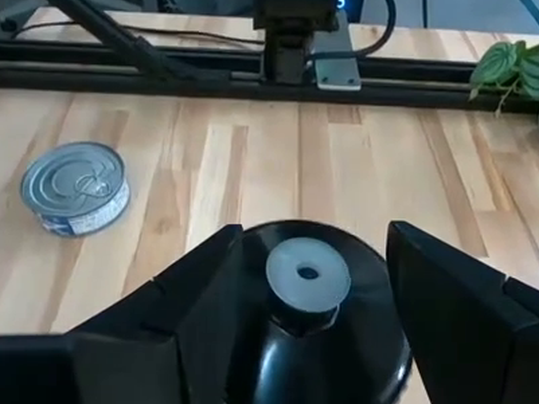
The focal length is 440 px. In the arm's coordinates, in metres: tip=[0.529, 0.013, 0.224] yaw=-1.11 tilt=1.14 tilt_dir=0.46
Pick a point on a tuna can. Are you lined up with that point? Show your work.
Tuna can: at (74, 188)
Going straight down, the gripper lands at: (324, 253)
Error right in the picture: about -0.185 m
Error up in the picture: about 0.186 m
Picture right, in the arm's axes = (cos(yaw), sin(yaw)) = (cos(-1.11), sin(-1.11)) = (0.445, -0.896)
Picture up, in the arm's axes = (-sin(yaw), cos(yaw)) = (0.896, 0.445)
Move = error right * picture right + error up * picture up = -0.185 * (0.445, -0.896) + 0.186 * (0.896, 0.445) = (0.084, 0.249) m
New position = tip + move = (0.529, 0.013) + (0.084, 0.249) = (0.613, 0.262) m
Length of the move = sqrt(0.084^2 + 0.249^2) = 0.263 m
Lined up (within 0.02 m)? 0.263 >= 0.02, so no
